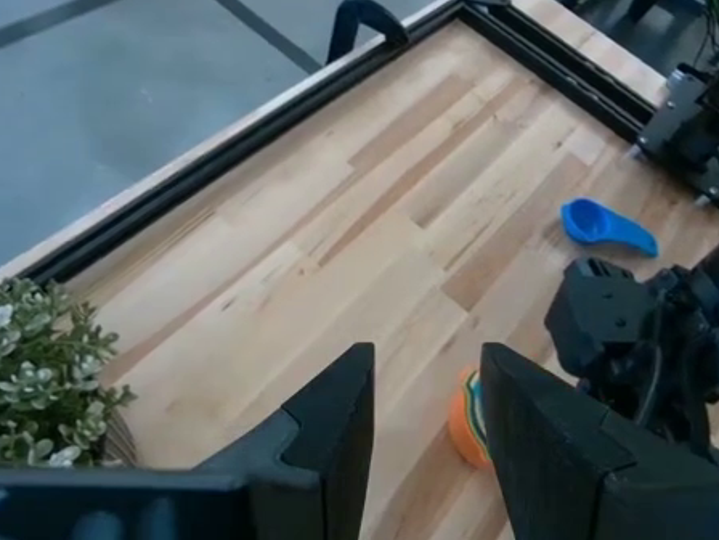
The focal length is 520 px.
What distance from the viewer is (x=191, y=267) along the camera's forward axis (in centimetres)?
47.8

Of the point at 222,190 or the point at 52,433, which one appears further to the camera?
the point at 222,190

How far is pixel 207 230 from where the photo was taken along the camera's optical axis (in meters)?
0.498

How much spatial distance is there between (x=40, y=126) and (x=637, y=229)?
5.192ft

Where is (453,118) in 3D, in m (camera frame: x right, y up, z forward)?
(0.117, 0.188, 0.640)

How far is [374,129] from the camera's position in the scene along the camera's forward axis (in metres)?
0.604

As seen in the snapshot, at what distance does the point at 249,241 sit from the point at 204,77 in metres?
1.418

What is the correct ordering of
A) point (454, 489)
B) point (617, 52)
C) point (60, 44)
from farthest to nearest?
point (60, 44) → point (617, 52) → point (454, 489)

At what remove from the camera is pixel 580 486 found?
6.2 cm

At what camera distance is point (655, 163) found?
67.3cm

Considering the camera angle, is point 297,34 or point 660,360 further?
point 297,34

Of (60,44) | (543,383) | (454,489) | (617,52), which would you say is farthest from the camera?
(60,44)

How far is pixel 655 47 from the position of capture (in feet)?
6.999

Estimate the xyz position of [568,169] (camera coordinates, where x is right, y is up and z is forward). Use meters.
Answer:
(0.262, 0.125, 0.637)

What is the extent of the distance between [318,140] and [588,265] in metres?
0.335

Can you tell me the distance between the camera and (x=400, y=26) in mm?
641

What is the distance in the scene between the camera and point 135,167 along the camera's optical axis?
1.505 metres

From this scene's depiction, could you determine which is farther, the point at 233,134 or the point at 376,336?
the point at 233,134

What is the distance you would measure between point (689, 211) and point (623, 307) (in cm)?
48.4

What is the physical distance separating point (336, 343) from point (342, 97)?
0.309m

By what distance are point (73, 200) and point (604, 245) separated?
1.350m

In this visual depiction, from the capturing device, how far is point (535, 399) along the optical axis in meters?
0.077

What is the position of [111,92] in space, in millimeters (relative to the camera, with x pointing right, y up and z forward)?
(-754, 541, 1624)
